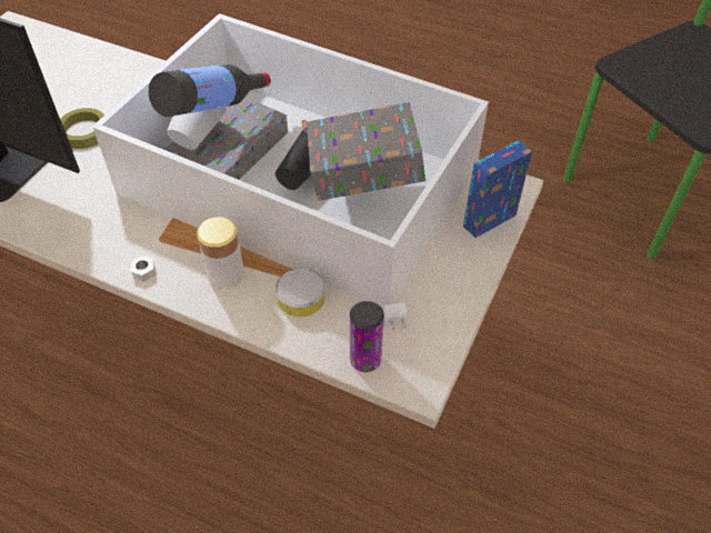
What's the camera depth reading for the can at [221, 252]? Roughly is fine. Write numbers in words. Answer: One hundred twenty-seven centimetres.
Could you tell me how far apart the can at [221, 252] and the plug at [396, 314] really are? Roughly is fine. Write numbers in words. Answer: Thirty-one centimetres.
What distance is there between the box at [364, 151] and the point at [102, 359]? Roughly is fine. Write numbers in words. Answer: One hundred twelve centimetres.
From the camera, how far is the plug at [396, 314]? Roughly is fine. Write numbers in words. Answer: One hundred twenty-eight centimetres.
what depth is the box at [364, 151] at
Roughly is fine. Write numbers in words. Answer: One hundred thirty-three centimetres.
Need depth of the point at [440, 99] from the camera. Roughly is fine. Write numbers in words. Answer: One hundred forty-four centimetres.
